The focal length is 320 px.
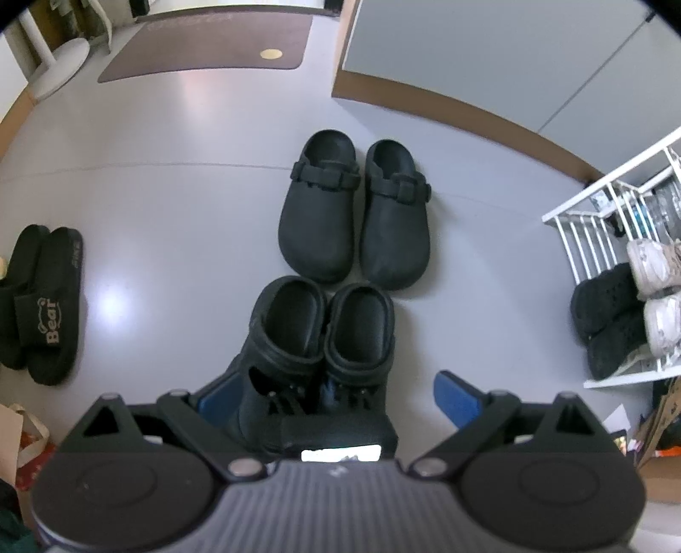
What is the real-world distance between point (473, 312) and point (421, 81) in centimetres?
46.4

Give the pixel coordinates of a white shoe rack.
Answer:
[613, 204]

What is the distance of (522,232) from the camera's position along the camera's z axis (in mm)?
587

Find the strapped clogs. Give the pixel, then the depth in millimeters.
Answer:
(321, 223), 428 millimeters

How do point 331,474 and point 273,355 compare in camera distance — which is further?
point 273,355

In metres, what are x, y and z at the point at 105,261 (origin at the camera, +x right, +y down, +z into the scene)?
(-0.387, -0.062, 0.415)

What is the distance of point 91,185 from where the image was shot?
43.8 cm

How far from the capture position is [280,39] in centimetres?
61.7

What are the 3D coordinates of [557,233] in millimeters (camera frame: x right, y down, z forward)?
(537, -160, 617)

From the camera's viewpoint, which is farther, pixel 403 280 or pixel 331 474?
pixel 403 280

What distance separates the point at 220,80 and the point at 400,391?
73.8 centimetres

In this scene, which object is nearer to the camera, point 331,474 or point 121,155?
point 331,474

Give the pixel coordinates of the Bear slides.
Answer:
[43,306]

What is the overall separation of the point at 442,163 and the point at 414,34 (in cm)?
27.9

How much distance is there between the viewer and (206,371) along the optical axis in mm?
411

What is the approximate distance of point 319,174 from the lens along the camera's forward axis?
1.377 ft

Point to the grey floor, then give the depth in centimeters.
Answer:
[170,192], 46.6 centimeters

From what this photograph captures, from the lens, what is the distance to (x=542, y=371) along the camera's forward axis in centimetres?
51.4

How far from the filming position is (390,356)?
1.241 ft

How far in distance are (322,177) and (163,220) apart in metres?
0.273

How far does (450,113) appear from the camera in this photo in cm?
58.2
